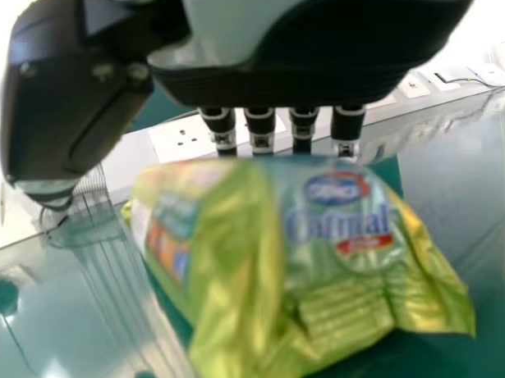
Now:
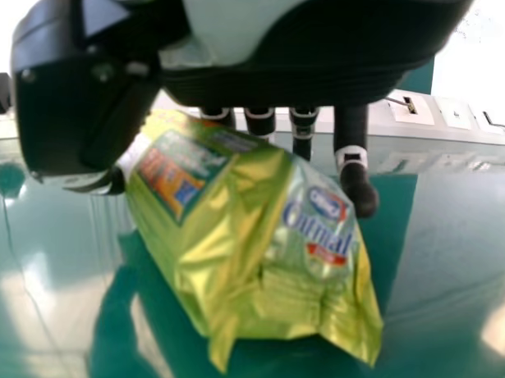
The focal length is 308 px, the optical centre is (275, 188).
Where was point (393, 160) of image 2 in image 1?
[371, 149]
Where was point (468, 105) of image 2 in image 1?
[419, 72]
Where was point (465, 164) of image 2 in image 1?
[436, 128]
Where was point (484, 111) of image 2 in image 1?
[435, 73]
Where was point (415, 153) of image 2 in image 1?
[388, 135]
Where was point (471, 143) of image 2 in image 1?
[435, 106]
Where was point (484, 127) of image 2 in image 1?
[441, 87]
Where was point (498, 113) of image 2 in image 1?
[448, 70]
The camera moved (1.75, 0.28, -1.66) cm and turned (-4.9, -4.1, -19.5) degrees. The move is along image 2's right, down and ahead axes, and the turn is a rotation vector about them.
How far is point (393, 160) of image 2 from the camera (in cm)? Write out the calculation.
In image 1: (371, 149)
Lens distortion: too large to triangulate
Estimated depth: about 48.4 cm
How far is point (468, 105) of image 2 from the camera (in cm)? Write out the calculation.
In image 1: (419, 72)
Lens distortion: too large to triangulate
Estimated depth: about 73.2 cm
